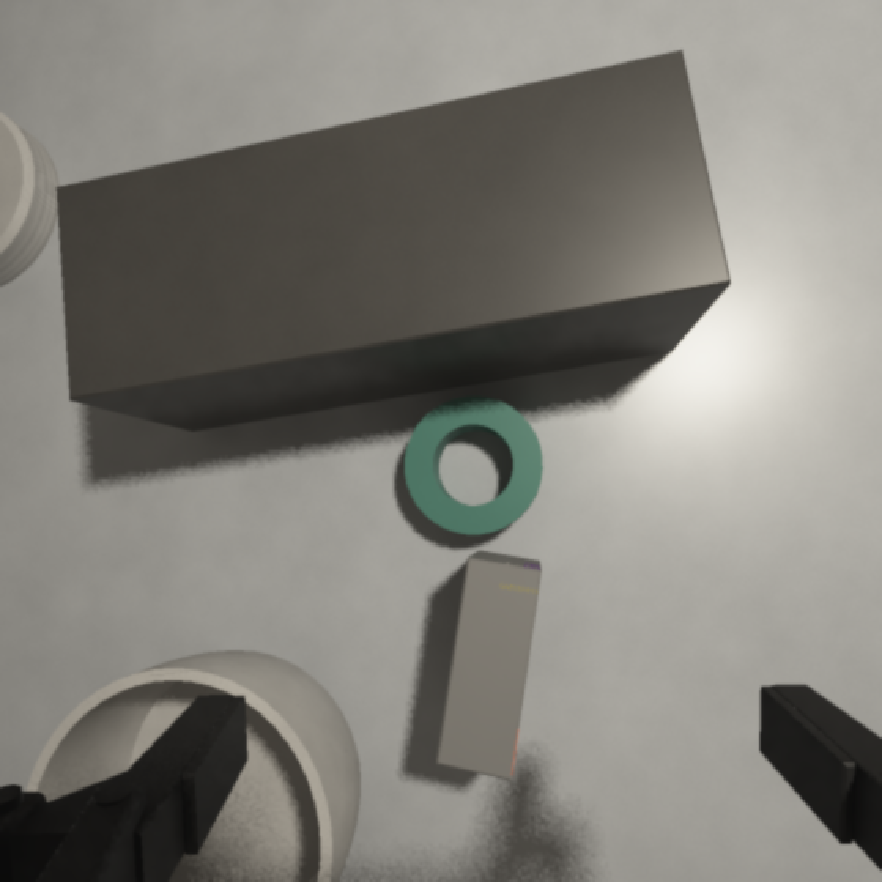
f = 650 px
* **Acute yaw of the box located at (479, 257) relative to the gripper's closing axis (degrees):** 7 deg
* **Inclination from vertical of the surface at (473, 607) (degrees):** 90 deg
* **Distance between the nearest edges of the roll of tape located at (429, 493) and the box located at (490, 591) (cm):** 0.7 centimetres
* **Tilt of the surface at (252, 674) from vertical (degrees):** 1 deg
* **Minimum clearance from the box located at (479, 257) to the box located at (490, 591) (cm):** 6.9 centimetres
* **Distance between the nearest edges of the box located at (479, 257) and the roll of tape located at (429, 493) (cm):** 0.8 centimetres
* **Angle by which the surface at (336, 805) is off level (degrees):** 90 deg
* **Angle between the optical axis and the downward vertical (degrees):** 10 deg
